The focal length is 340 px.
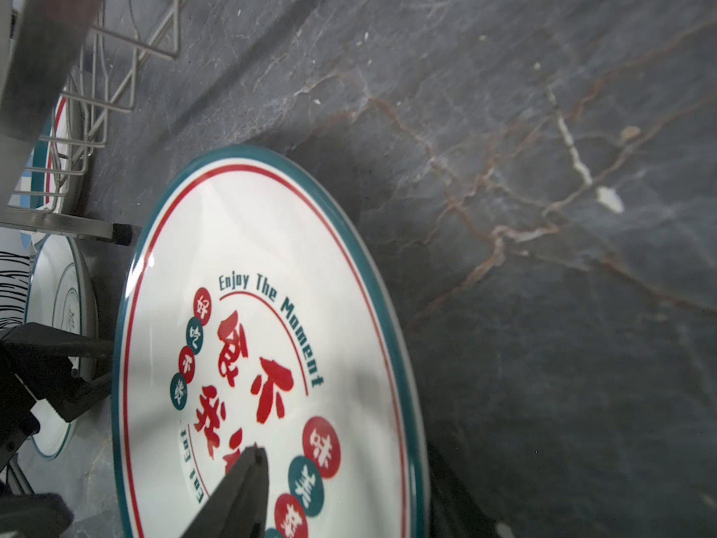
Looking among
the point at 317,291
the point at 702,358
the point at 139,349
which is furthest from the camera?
the point at 139,349

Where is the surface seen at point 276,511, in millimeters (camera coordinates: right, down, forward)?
(-32, 86, 123)

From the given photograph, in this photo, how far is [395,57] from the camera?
112 millimetres

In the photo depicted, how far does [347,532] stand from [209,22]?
0.245 meters

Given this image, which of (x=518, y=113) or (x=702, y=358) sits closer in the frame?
(x=702, y=358)

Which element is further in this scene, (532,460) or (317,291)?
(317,291)

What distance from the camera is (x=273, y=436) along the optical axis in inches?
5.01

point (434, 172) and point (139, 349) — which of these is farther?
point (139, 349)

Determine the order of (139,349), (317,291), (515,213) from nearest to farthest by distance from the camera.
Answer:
(515,213), (317,291), (139,349)

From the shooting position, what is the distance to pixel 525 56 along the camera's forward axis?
8.8 cm

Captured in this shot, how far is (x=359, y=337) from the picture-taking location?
0.325 feet

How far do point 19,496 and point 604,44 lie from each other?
0.229 metres

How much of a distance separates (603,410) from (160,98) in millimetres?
287

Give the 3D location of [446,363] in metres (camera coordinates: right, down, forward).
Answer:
(0.024, 0.025, 0.096)

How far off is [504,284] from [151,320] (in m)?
0.180

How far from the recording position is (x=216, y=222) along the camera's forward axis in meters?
0.146

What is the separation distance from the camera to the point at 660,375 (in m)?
0.070

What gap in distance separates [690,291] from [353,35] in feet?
0.396

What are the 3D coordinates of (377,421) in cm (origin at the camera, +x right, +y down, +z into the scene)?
(0.5, 4.0, 9.4)

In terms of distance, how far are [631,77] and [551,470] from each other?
0.273 feet

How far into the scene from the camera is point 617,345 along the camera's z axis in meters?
0.074

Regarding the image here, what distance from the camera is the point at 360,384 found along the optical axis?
0.329 ft

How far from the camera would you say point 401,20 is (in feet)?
0.366
